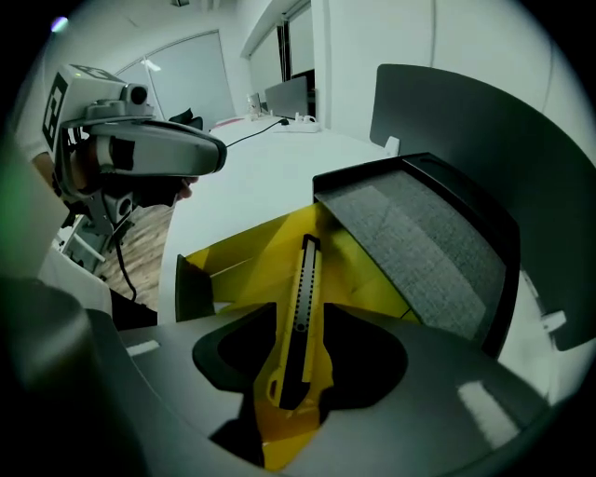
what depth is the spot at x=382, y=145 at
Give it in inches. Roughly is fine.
13

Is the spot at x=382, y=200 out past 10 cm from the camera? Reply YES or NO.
YES

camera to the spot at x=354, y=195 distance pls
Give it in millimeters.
136

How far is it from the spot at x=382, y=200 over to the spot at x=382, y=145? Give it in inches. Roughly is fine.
14

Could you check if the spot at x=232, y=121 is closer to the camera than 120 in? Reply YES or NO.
YES

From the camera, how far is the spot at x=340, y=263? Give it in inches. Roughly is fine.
6

